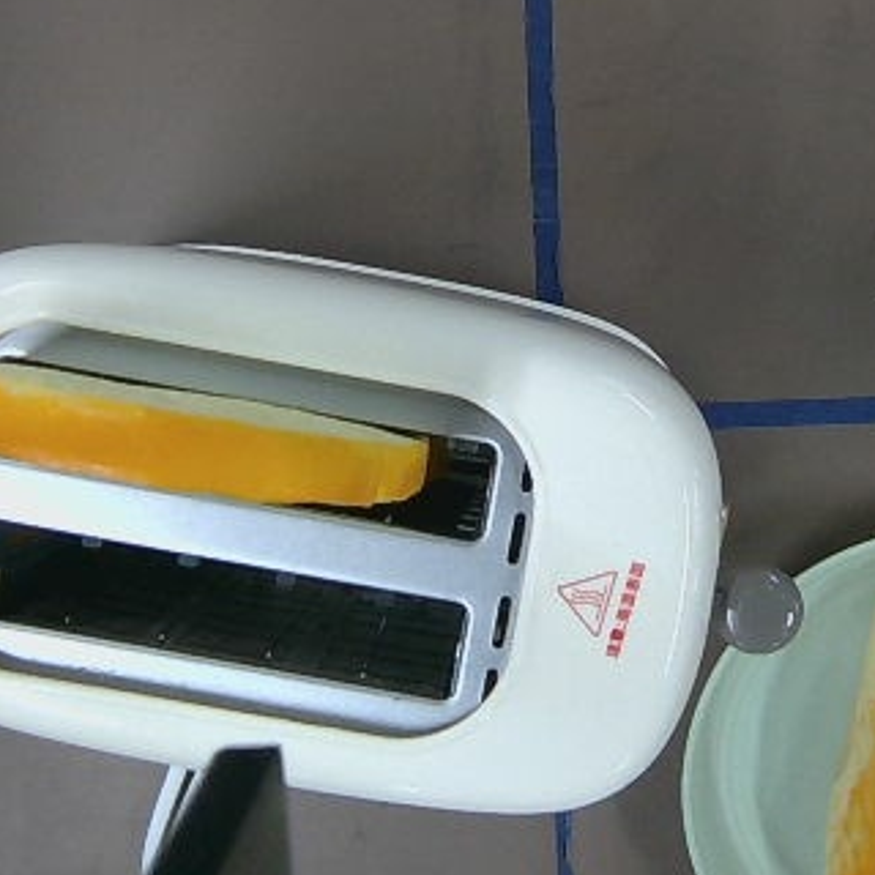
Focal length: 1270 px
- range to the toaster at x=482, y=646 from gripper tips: 17 cm
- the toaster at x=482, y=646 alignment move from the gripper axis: 3 cm left and 5 cm down
